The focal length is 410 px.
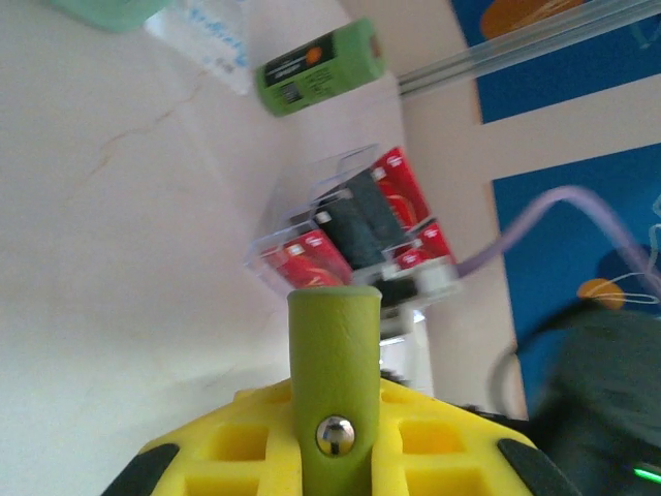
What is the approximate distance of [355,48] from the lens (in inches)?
12.56

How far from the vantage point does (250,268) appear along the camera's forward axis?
0.317 m

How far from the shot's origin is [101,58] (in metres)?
0.233

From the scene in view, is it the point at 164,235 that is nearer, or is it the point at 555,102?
the point at 164,235

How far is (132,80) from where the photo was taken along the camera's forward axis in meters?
0.249

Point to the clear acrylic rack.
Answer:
(270, 240)

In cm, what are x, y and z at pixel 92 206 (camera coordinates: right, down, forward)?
(-12.7, -2.2, 21.5)

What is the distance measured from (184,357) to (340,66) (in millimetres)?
248

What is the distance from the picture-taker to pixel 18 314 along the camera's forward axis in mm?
178

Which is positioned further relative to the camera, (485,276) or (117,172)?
(485,276)

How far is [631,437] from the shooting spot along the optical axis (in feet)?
0.394

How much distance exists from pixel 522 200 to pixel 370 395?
730 mm

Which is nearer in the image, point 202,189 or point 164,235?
point 164,235

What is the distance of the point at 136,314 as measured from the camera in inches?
8.96

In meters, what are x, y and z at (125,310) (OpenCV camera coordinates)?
(-0.113, 0.035, 0.222)

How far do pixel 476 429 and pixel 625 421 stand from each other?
3.56 inches

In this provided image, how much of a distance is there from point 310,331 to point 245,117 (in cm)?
31.1

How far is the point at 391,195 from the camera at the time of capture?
35.6cm
